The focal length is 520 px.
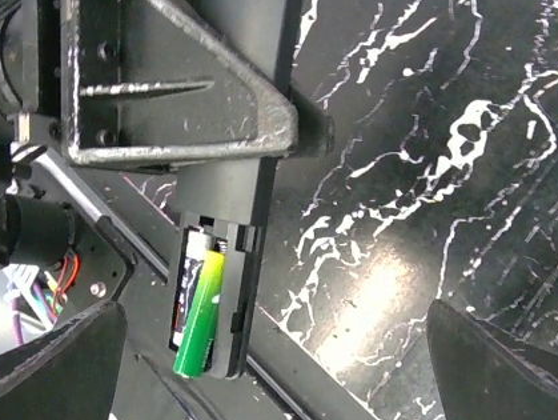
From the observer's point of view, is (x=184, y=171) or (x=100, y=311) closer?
(x=100, y=311)

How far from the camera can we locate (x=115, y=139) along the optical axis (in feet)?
0.613

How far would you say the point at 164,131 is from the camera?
0.178 m

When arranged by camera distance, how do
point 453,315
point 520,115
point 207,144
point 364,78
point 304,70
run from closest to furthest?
point 453,315 → point 207,144 → point 520,115 → point 364,78 → point 304,70

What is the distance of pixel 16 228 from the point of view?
44.8cm

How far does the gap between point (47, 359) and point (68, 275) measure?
42.3 centimetres

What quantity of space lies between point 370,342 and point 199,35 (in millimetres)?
237

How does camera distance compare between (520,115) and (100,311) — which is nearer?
(100,311)

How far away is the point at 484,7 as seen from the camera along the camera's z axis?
0.341 m

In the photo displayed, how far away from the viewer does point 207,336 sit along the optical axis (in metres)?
0.174

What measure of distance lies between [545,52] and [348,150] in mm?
135

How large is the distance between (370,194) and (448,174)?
0.173 feet

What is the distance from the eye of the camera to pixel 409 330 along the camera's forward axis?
0.326 meters

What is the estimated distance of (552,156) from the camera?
0.303 meters

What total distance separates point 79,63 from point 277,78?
6.9 centimetres

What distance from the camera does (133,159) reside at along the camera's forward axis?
0.173m

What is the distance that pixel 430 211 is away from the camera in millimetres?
333

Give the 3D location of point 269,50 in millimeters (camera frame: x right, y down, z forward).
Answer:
(-3, -49, 165)

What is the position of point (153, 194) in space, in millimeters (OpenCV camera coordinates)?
(-111, -14, 465)

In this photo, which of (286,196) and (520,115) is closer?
(520,115)

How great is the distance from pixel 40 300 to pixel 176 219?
18.9cm

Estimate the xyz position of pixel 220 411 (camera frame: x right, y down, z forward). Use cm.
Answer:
(-4.4, 15.2, 38.5)

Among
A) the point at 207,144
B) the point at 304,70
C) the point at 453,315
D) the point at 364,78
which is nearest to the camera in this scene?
the point at 453,315
